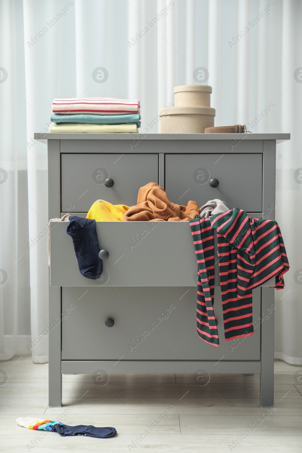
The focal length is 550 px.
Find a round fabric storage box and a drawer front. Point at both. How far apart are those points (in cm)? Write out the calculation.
Round fabric storage box: pixel (186, 119), depth ≈ 189.4 cm
Drawer front: pixel (147, 325), depth ≈ 180.1 cm
Difference in the image plane ≈ 70.2 cm
Depth difference = 189.4 - 180.1 = 9.3 cm
Straight-line distance = √(difference in the image plane² + depth difference²) = √(70.2² + 9.3²) = 70.8 cm
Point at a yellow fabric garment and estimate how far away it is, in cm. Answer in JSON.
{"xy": [92, 128], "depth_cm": 180.3}
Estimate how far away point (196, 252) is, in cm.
151.5
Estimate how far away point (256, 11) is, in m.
2.237
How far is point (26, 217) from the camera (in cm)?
230.0
